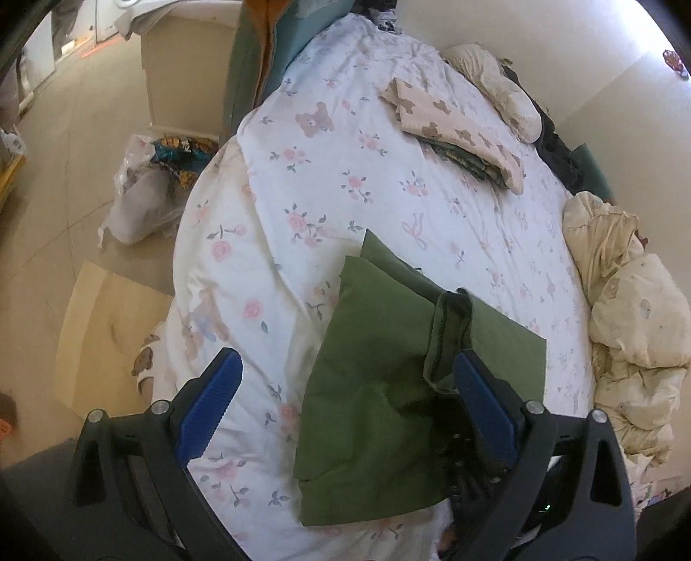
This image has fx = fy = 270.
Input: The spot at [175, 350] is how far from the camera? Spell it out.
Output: one hundred ninety-two millimetres
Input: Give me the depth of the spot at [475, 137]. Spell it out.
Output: four hundred twenty-nine millimetres
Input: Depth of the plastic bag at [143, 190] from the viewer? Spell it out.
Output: five hundred thirty-two millimetres
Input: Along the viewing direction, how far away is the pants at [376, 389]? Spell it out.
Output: two hundred twenty-seven millimetres
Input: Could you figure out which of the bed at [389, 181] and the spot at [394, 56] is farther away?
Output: the spot at [394, 56]
